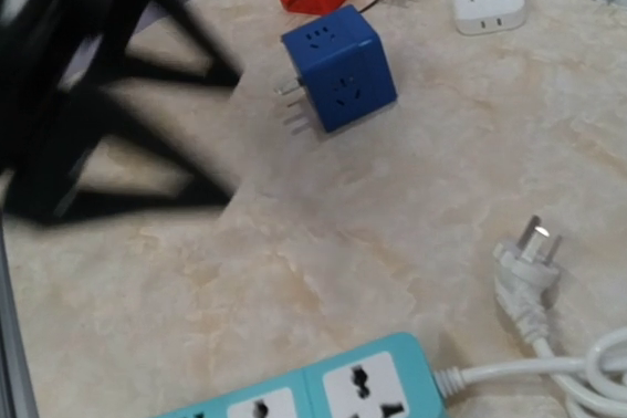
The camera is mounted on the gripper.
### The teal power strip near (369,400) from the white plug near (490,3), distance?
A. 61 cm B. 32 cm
B

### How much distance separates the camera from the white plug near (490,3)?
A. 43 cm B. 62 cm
A

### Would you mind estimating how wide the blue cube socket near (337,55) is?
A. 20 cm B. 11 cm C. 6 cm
C

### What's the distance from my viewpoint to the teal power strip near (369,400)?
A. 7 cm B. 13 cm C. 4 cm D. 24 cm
D

